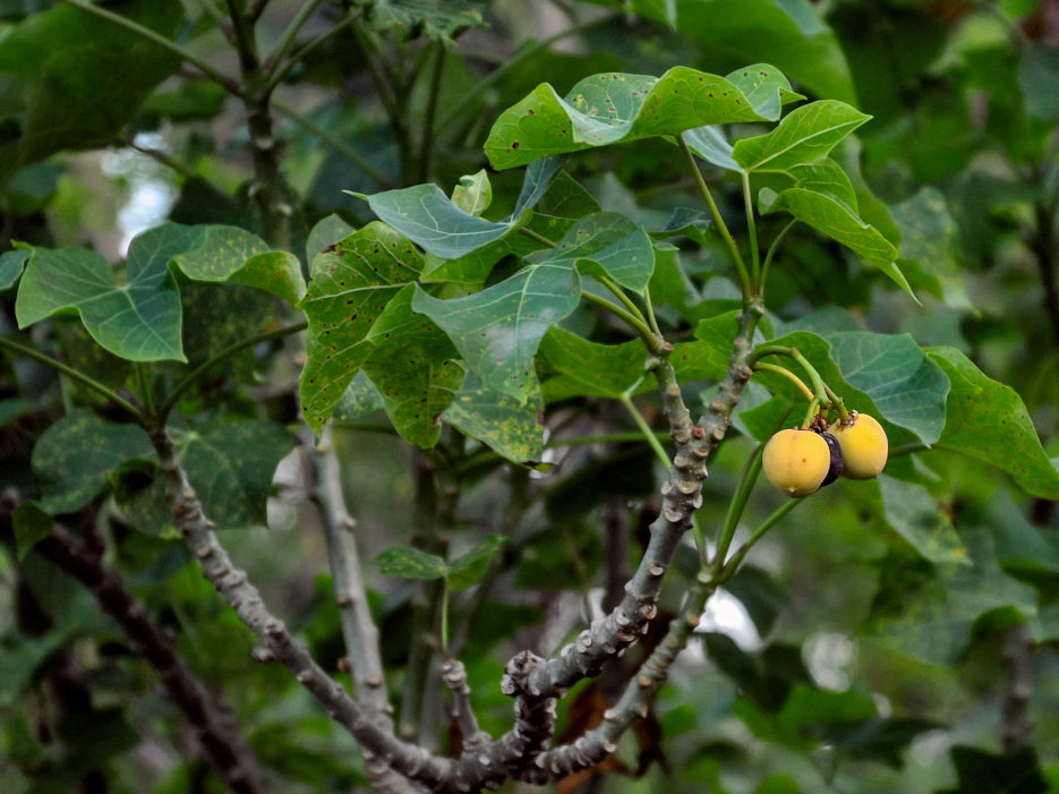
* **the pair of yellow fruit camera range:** 63.8 cm
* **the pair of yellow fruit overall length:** 5.0 cm
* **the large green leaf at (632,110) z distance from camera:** 63.2 cm
